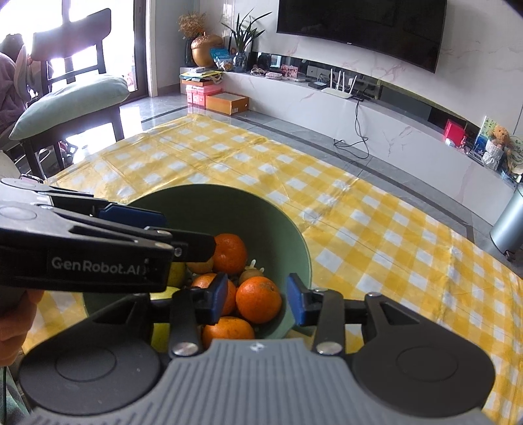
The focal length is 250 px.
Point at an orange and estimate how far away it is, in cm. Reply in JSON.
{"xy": [258, 299], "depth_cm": 20.6}
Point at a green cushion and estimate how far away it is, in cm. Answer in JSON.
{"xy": [72, 98], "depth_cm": 56.2}
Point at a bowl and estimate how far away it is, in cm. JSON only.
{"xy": [248, 209], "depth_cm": 26.2}
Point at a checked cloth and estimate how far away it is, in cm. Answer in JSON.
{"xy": [376, 229], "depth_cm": 35.2}
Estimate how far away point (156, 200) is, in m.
0.25
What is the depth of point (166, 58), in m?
2.08
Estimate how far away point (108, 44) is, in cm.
165.0
